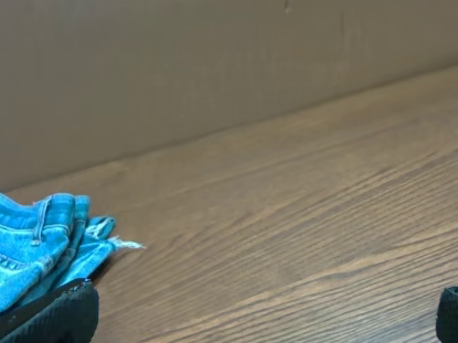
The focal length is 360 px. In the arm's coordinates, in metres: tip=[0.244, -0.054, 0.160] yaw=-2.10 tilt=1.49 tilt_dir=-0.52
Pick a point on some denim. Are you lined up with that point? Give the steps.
Denim: at (2, 249)
Where the gripper would land if lowered straight down: below the image
Error right in the image: about -0.279 m
Error up in the image: about 0.191 m
Image right, in the arm's axes = (cos(yaw), sin(yaw)) = (cos(-2.10), sin(-2.10)) = (-0.505, -0.863)
Image up, in the arm's axes = (-sin(yaw), cos(yaw)) = (0.863, -0.505)
Move = error right * image right + error up * image up = -0.279 * (-0.505, -0.863) + 0.191 * (0.863, -0.505) = (0.306, 0.144) m
Goal = tip + move = (0.244, -0.054) + (0.306, 0.144) = (0.550, 0.090) m
Length of the move = sqrt(0.306^2 + 0.144^2) = 0.338 m
Lined up (within 0.02 m)? 0.338 >= 0.02, so no
